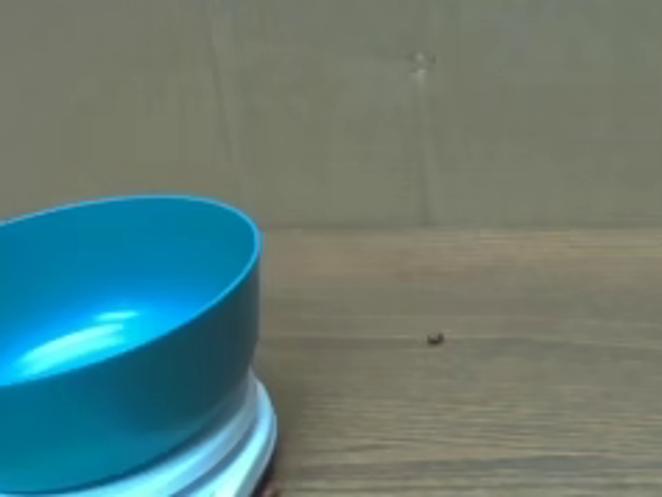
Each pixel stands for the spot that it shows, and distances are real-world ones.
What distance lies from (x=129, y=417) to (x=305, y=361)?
0.170 metres

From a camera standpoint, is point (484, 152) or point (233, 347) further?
point (484, 152)

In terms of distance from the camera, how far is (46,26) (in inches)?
26.94

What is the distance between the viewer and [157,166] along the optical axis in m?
0.701

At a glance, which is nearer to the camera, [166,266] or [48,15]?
[166,266]

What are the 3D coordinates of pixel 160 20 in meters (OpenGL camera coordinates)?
(-0.114, 0.157, -0.652)

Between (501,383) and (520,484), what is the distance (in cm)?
7.9

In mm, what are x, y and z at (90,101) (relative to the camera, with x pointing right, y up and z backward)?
(-171, 107, -697)

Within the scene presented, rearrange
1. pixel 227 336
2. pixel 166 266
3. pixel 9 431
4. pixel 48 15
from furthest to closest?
pixel 48 15
pixel 166 266
pixel 227 336
pixel 9 431

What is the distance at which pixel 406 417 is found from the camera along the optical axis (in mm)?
438

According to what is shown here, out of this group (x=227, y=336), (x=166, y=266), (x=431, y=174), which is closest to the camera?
(x=227, y=336)

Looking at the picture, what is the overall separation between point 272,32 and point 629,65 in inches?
9.46

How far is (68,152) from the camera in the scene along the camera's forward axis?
722 millimetres

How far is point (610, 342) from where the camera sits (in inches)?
18.53

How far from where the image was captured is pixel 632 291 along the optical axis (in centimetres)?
51.5

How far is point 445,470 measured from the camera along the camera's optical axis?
15.62 inches

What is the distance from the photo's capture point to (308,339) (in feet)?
1.727

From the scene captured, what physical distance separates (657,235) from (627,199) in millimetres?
32

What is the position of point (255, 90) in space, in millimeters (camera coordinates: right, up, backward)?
(-49, 110, -651)

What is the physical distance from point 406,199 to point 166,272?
0.229 m

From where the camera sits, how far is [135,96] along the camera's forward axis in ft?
2.241

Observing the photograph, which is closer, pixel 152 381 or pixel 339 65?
pixel 152 381

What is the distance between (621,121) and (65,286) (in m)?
0.348
